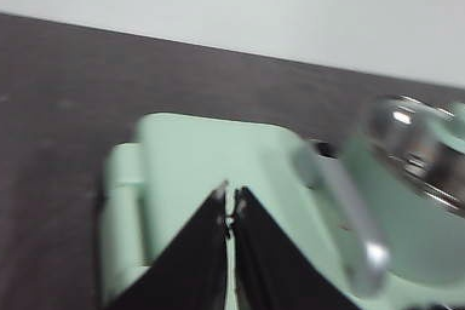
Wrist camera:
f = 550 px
the grill plate @ (199,170) range from camera:
0.45 m
end effector lateral offset to the grill plate @ (199,170):
left: 0.03 m
